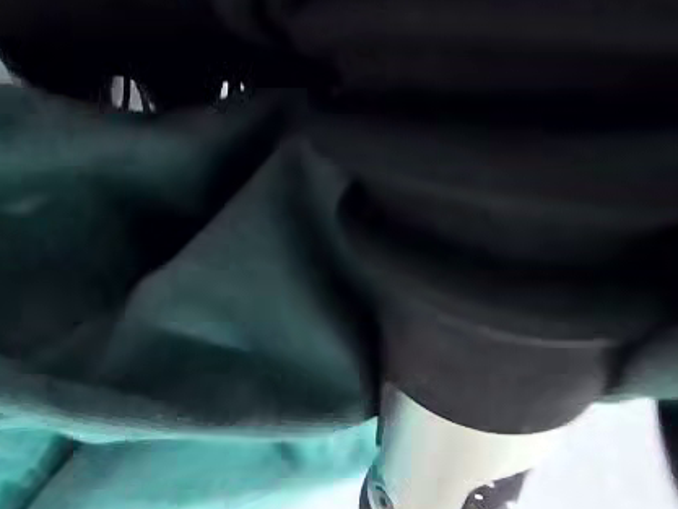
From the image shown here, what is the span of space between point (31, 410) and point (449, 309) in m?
0.062

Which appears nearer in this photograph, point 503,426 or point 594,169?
point 594,169

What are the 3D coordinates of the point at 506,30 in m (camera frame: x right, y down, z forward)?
(0.016, -0.022, 0.053)

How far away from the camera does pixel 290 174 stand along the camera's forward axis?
75 mm

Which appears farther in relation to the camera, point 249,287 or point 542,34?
point 249,287

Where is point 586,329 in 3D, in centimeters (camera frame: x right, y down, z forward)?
(2.9, 0.9, 6.1)

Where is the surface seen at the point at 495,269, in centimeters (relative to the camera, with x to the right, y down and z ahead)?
(1.9, 0.2, 6.3)

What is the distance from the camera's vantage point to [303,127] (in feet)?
0.254

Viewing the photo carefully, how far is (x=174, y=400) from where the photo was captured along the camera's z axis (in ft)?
0.232

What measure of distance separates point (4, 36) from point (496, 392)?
9.5cm

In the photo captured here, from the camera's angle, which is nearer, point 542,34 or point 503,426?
point 542,34

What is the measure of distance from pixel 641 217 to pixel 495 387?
0.028 meters

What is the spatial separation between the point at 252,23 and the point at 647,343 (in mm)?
67

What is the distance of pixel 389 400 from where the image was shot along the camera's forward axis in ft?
0.256

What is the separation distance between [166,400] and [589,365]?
5.9cm

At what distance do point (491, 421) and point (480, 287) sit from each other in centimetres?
2.5

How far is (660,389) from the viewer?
0.068 meters

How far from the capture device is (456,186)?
2.29 inches

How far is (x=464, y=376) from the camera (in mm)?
70

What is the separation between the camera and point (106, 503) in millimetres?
90

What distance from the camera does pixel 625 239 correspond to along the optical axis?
0.196 ft
